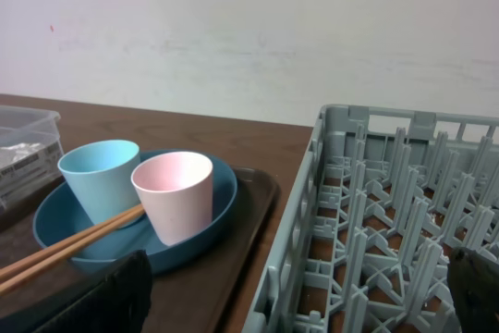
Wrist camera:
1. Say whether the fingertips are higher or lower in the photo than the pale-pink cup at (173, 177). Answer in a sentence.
In the photo, the fingertips appear lower than the pale-pink cup at (173, 177).
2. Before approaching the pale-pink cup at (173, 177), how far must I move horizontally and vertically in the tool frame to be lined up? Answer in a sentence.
It's 0.131 meters left and 0.075 meters down.
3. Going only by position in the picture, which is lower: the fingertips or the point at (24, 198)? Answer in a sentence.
In the picture, the fingertips appear lower than the point at (24, 198).
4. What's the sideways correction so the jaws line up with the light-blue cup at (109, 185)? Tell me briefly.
Close to 0.184 meters left.
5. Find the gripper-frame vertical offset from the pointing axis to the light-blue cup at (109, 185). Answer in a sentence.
Go 0.070 meters down.
